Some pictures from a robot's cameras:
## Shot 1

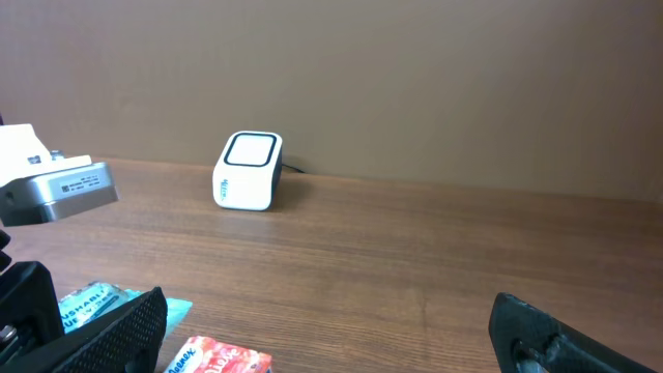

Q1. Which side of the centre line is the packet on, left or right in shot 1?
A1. left

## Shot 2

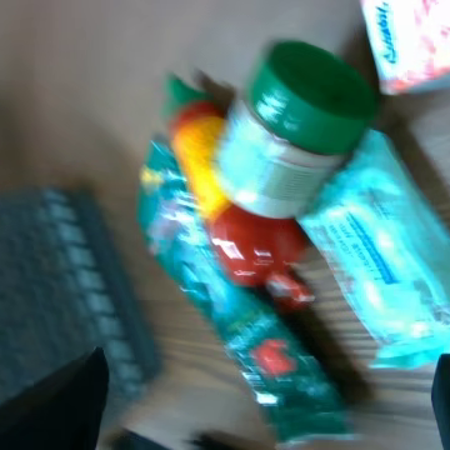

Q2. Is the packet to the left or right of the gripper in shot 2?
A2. right

